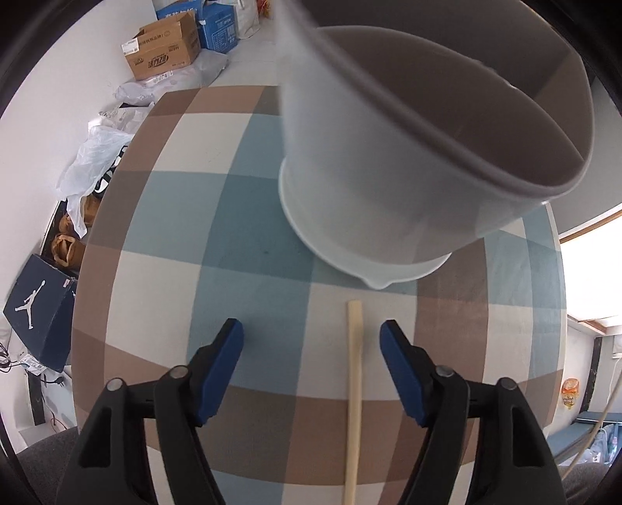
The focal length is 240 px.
The estimated distance from the surface at (352, 413) to the surface at (358, 401) is 0.7cm.
In terms of distance to the camera, between the surface at (152, 198) and the surface at (230, 71) the larger belongs to the surface at (230, 71).
Along the camera's viewing axis, the surface at (236, 322) is 10.7cm out.
The distance from the camera to the surface at (116, 260) is 12.1cm.
From the lens, the surface at (341, 311) is about 12.7cm away.
